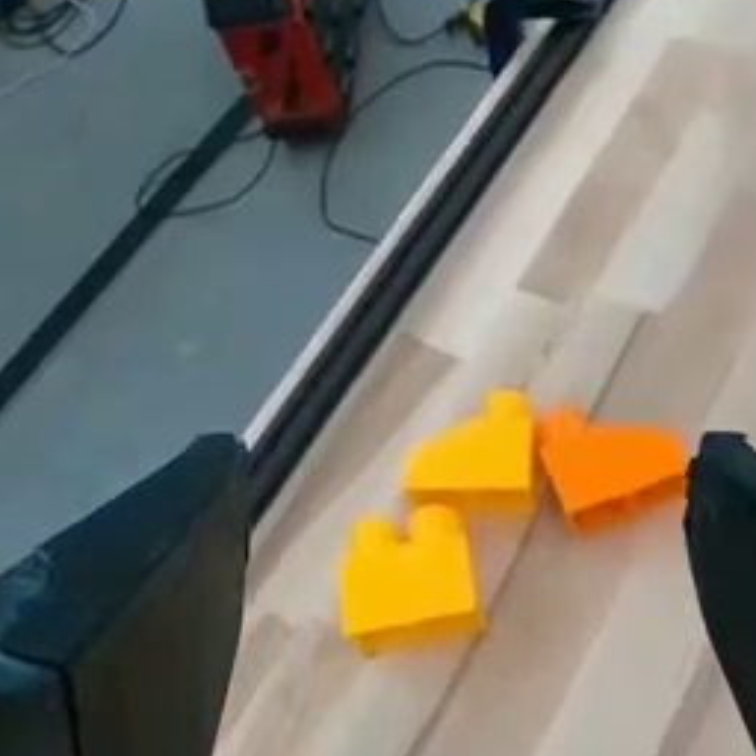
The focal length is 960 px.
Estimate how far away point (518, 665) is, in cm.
44.2
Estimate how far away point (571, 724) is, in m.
0.421
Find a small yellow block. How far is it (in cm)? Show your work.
Position in the image: (411, 589)
Opposite edges: (341, 591), (472, 566)
Size in pixels = sqrt((472 - 341)^2 + (591 - 566)^2) = 133 px
Physical size: about 6.3 cm
Depth = focal length * physical size / size in pixels = 960 * 6.3 / 133 = 45.5 cm
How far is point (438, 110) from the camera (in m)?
1.870
